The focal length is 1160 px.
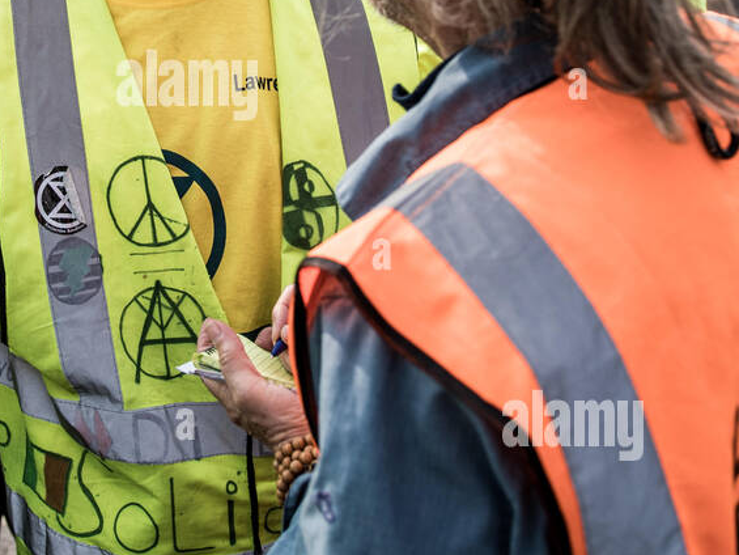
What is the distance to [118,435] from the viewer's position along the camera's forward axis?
1.94m

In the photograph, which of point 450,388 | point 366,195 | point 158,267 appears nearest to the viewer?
point 450,388

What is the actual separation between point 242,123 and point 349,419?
1002 mm

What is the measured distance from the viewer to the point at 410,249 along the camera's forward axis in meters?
1.10

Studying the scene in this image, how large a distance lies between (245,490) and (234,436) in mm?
94

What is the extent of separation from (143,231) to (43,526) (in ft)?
1.90

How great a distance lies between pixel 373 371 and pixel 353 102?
103 cm

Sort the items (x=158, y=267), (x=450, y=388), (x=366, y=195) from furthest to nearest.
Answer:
(x=158, y=267)
(x=366, y=195)
(x=450, y=388)

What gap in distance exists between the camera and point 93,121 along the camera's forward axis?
191cm

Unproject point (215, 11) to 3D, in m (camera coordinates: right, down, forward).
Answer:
(-0.28, -0.49, 2.09)

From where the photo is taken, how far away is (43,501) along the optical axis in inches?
80.9

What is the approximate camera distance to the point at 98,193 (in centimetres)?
190

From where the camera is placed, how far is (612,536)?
3.71ft

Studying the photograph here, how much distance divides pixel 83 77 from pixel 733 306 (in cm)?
118

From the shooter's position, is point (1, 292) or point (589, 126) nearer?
point (589, 126)

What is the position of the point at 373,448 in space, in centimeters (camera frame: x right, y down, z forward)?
(0, 16, 112)

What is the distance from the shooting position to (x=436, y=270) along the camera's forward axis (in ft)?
3.57

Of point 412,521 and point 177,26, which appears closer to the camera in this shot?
point 412,521

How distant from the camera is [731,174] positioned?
49.1 inches

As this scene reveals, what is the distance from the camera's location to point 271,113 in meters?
2.05

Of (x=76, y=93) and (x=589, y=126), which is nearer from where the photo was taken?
(x=589, y=126)

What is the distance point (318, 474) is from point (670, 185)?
444mm

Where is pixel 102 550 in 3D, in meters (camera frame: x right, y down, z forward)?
(-0.46, 0.46, 1.99)
